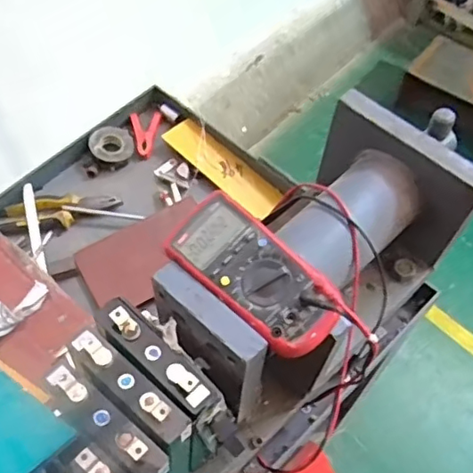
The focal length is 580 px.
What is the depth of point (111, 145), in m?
0.986
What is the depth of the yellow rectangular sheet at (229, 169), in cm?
97.6
